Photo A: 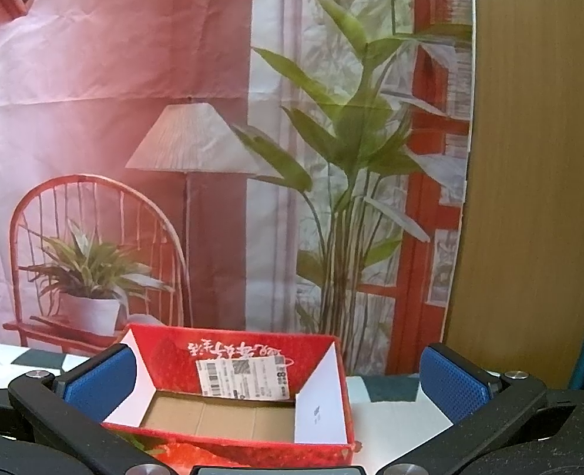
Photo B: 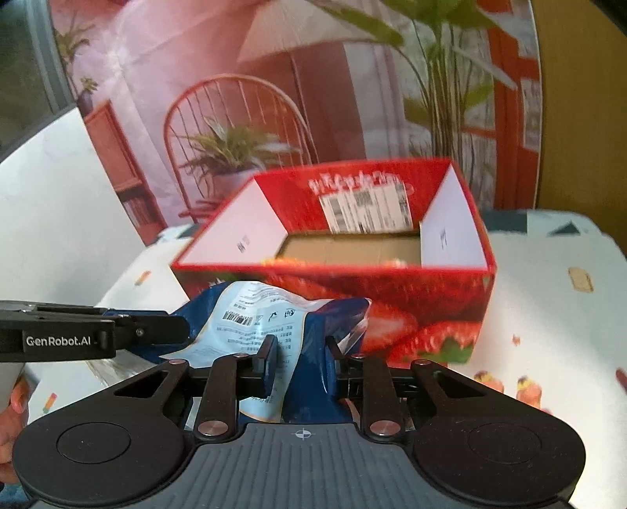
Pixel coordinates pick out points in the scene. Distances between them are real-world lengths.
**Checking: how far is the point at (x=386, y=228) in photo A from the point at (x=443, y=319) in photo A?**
21.4cm or so.

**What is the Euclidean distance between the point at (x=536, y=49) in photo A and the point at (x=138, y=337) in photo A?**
Around 78.0cm.

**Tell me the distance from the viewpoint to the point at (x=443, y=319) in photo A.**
That's 78.8cm.

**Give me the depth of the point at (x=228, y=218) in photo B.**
Its depth is about 39.0cm.

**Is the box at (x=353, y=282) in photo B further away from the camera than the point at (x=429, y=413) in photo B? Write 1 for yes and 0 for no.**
1

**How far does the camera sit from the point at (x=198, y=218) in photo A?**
About 79.7cm from the camera.

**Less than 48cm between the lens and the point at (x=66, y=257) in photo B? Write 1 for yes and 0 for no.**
0

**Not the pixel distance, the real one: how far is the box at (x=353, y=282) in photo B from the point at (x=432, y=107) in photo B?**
Somewhere around 42.0cm.

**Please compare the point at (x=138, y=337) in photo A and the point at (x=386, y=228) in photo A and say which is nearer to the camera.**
The point at (x=138, y=337) in photo A is closer.

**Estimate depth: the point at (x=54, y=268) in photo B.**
Around 90.5cm.

